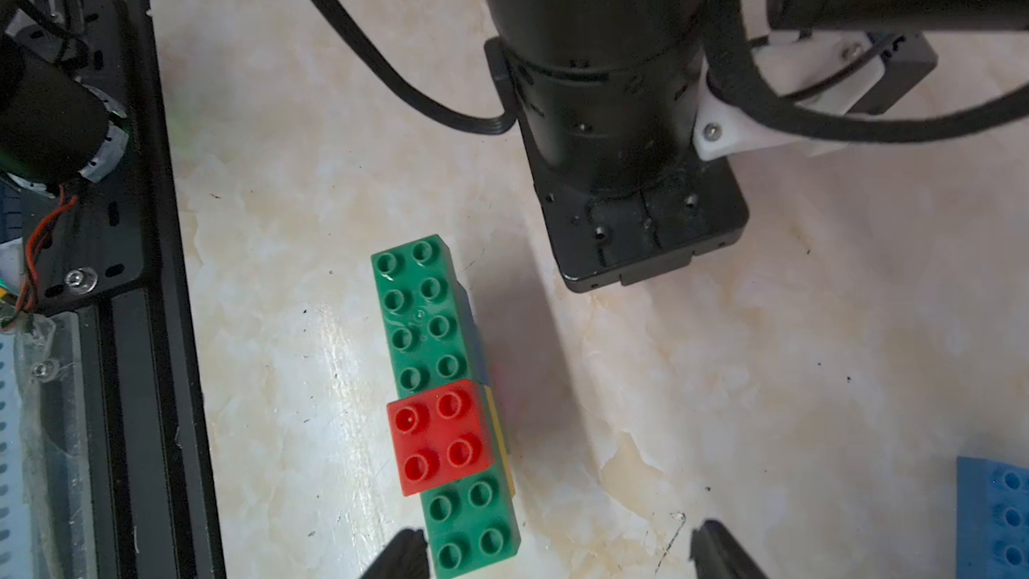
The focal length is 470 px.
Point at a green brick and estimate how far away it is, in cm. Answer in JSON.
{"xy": [419, 293], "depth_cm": 20.0}
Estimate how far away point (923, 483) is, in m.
0.26
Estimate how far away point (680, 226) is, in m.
0.16
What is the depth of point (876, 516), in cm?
25.2
